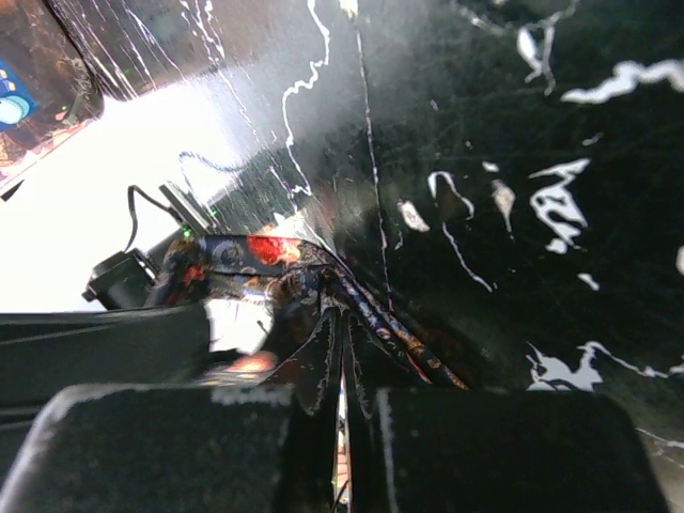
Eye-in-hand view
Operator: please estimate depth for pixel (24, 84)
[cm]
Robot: 29.9cm.
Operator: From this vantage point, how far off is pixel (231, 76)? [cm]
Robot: 9.8cm.
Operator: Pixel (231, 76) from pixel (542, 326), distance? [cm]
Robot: 8.6cm.
